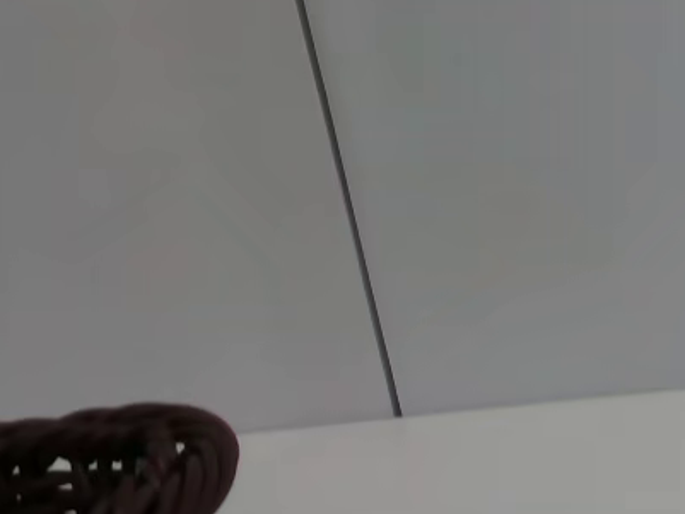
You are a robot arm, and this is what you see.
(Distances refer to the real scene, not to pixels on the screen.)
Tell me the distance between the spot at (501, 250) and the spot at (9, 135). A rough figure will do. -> 25 cm or so.
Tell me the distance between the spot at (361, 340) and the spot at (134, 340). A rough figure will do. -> 13 cm or so.
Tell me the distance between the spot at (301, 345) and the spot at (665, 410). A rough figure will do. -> 19 cm or so.
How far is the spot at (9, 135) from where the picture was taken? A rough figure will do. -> About 53 cm from the camera.
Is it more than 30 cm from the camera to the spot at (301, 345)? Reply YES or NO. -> YES
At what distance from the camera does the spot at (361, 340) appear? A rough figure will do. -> Its depth is about 54 cm.
